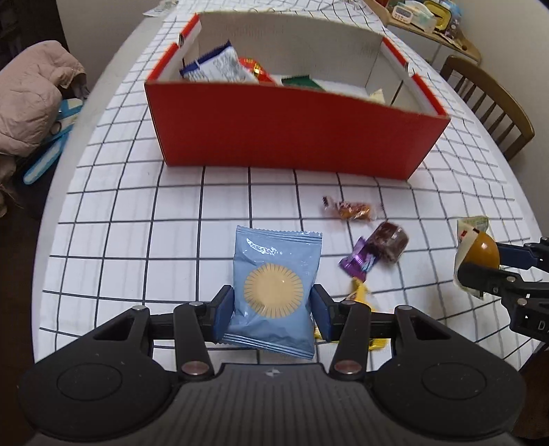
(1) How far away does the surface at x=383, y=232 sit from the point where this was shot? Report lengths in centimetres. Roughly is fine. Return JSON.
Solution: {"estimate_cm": 23}
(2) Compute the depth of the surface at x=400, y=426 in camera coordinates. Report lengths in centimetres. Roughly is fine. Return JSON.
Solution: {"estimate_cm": 4}
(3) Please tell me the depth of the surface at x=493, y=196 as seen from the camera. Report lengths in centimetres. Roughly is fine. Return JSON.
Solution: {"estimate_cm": 31}
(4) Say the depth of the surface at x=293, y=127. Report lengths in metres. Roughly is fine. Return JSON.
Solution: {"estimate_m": 0.22}
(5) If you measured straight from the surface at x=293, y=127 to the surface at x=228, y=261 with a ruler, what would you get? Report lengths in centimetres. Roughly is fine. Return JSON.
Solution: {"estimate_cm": 13}
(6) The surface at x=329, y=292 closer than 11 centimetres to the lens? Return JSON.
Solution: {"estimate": false}
